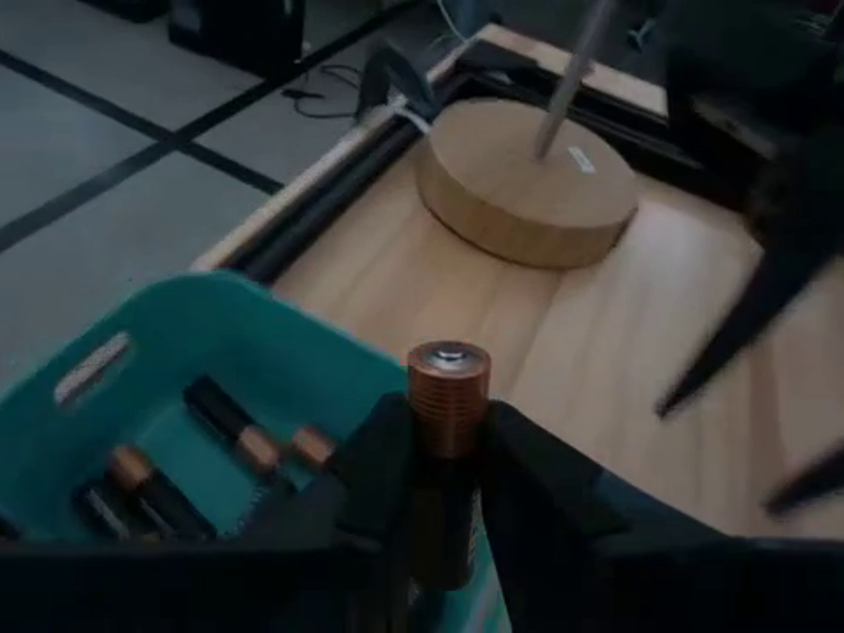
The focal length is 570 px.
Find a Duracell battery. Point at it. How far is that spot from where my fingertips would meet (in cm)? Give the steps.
Where the fingertips would meet: pixel (441, 421), depth ≈ 11.0 cm
Duracell battery: pixel (449, 366), depth ≈ 9.5 cm
Forward = object depth − fingertip depth = 9.5 − 11.0 = -1.5 cm
Right of the fingertips ≈ 0.0 cm
Down from the fingertips ≈ -1.2 cm
Total distance = √(forward² + right² + down²) = √((-1.5)² + 0.0² + (-1.2)²) = 1.9 cm
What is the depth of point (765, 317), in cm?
15.4
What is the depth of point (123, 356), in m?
0.20
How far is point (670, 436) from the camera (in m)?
0.27
